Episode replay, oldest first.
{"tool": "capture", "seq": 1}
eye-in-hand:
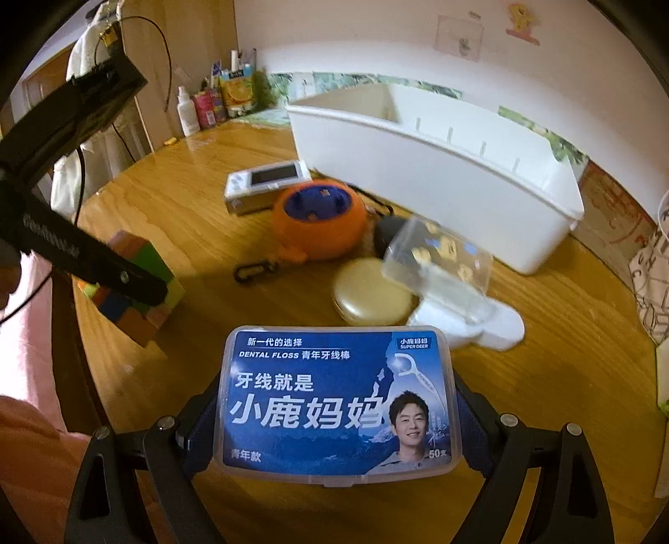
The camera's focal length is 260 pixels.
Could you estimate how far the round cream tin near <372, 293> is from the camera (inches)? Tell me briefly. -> Roughly 6.6 inches.
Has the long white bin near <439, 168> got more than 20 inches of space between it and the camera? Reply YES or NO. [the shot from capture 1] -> NO
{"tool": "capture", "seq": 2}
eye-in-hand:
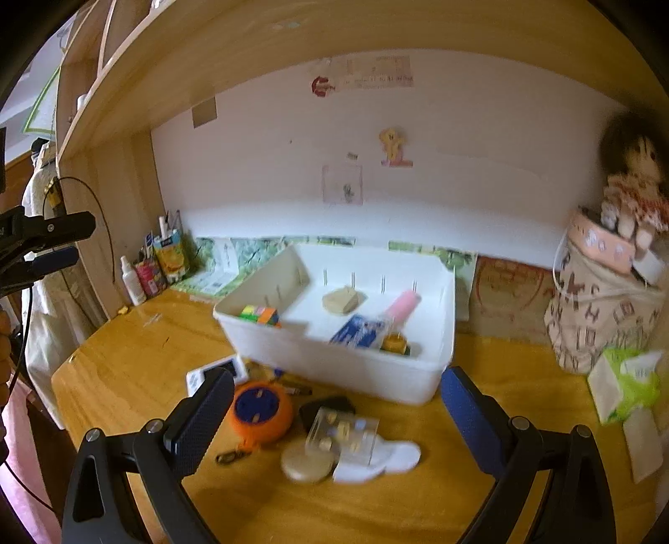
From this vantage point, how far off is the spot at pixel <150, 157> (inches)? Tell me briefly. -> Roughly 19.8 inches from the viewpoint.
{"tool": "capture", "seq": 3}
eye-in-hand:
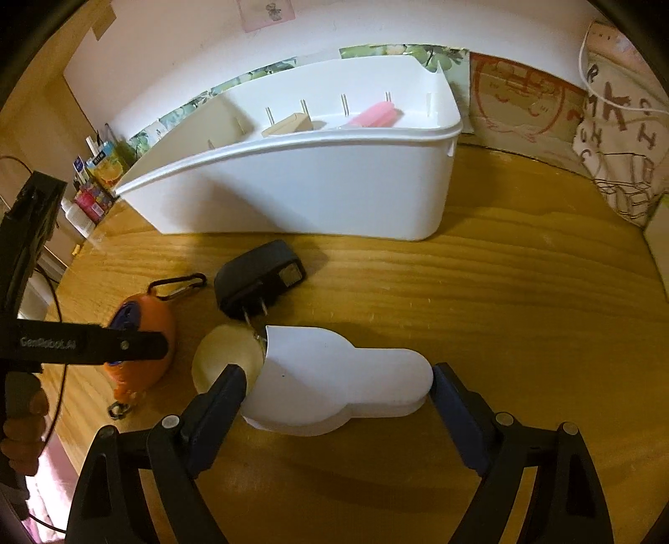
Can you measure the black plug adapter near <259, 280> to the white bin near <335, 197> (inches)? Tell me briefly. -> roughly 2.6 inches
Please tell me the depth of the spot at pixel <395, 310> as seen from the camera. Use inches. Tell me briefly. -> Looks like 5.8 inches.
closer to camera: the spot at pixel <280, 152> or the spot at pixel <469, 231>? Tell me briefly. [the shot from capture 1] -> Going with the spot at pixel <469, 231>.
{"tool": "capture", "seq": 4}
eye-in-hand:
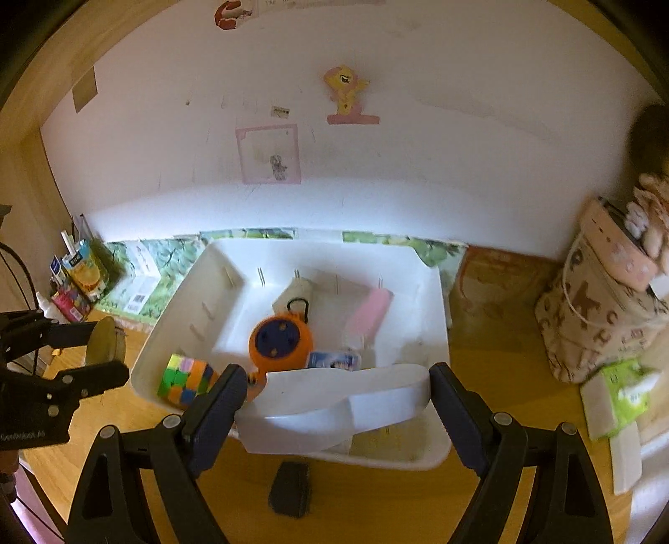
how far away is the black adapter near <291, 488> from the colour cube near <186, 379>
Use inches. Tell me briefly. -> About 6.1 inches.
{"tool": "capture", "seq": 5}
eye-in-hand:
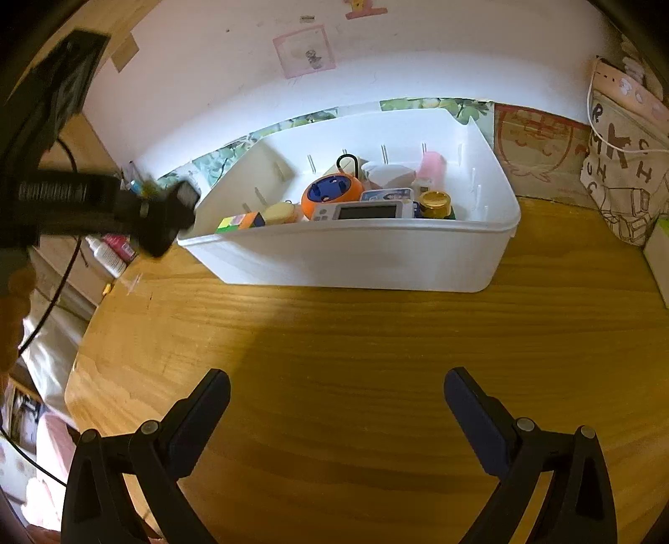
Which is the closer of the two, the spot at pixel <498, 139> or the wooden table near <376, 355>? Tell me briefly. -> The wooden table near <376, 355> is nearer.
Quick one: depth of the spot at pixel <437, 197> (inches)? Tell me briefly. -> 8.5 inches or so.
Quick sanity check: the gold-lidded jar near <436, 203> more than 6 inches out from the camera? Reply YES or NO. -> YES
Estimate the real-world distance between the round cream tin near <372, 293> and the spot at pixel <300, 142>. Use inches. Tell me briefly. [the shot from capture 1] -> It comes to 8.1 inches.
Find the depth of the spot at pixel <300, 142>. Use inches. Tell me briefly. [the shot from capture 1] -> 10.1 inches from the camera.
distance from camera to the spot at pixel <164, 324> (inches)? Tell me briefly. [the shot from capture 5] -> 11.6 inches or so.
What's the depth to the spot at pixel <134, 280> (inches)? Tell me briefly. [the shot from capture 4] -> It's 17.0 inches away.
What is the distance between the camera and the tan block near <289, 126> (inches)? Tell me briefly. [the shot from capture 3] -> I'd say 10.2 inches.
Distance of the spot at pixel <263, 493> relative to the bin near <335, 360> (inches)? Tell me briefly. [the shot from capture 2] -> The distance is about 6.7 inches.
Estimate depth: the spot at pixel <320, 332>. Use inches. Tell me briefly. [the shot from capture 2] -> Roughly 16.1 inches.
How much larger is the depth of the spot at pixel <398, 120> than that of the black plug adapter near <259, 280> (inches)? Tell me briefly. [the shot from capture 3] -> 4.3 inches, approximately.
